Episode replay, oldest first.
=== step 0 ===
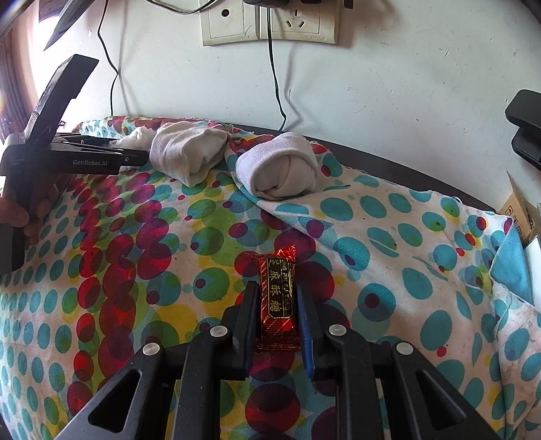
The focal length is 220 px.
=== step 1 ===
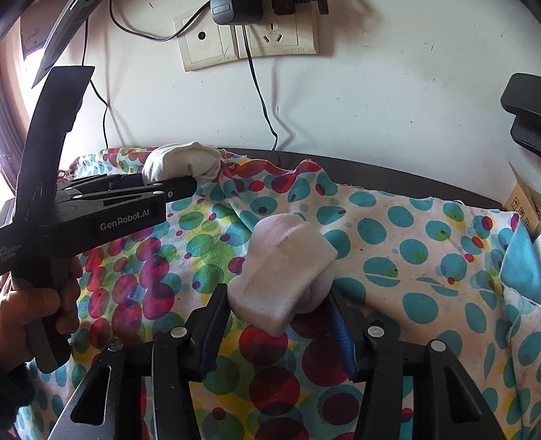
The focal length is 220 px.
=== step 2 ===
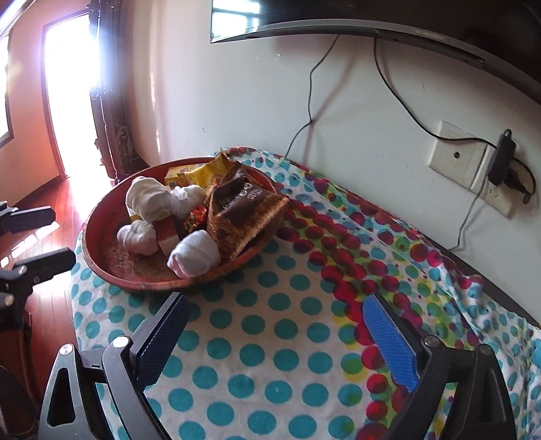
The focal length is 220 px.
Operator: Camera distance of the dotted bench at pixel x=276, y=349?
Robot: 188 mm.
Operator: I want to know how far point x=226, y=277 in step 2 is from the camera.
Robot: 253 mm.
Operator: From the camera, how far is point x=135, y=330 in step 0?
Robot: 107 mm.
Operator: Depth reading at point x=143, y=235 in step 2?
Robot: 251 mm.
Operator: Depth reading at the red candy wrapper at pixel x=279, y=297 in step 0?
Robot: 104 mm.
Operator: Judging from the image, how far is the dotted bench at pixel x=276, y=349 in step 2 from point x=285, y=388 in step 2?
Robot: 42 mm.
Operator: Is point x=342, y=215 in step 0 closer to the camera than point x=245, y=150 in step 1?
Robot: Yes.
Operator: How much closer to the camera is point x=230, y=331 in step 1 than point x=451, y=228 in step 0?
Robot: 27 mm.
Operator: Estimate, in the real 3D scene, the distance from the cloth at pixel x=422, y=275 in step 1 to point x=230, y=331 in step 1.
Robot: 130 mm.
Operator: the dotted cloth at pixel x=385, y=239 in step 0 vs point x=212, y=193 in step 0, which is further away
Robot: Point x=212, y=193 in step 0.
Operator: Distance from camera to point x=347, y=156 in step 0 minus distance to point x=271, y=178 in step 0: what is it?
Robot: 73 mm.
